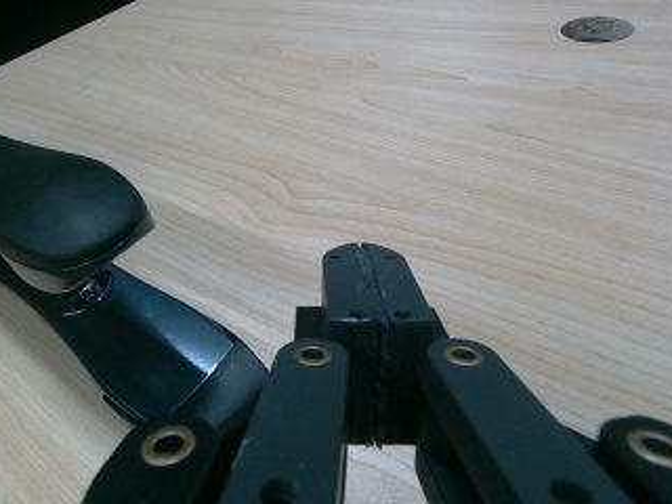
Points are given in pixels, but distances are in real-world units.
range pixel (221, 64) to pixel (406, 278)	38 centimetres
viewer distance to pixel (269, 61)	40 centimetres
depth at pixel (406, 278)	9 centimetres
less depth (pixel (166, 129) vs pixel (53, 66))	pixel (166, 129)
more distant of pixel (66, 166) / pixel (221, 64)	pixel (221, 64)
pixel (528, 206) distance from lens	23 centimetres
